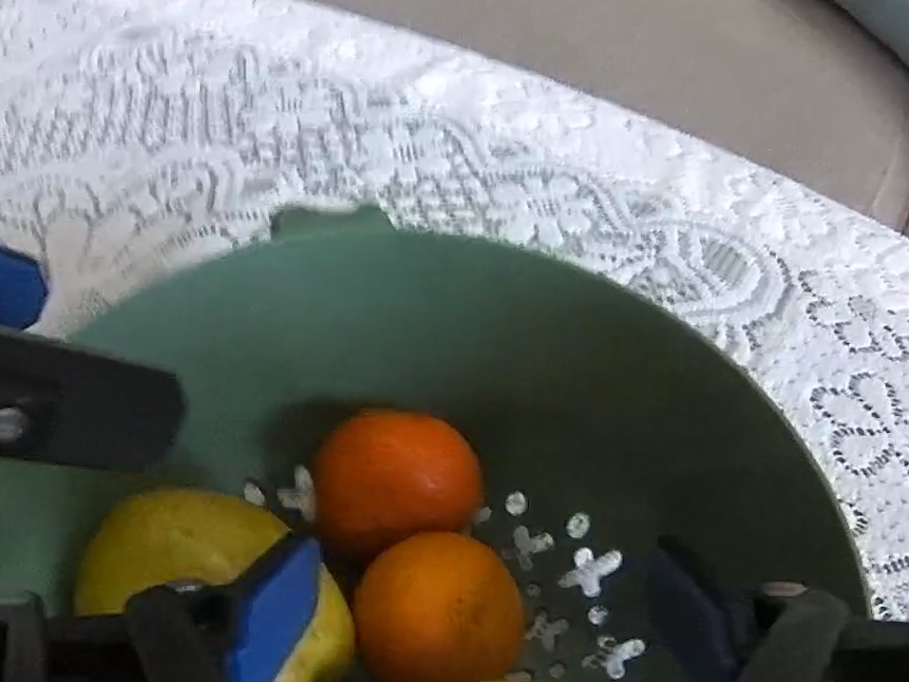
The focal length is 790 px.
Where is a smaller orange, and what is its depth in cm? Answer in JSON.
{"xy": [441, 616], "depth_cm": 18.2}
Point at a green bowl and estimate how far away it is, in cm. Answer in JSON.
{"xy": [611, 430], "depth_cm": 21.2}
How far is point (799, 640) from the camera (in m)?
0.082
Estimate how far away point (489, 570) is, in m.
0.195
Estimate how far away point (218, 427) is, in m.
0.216
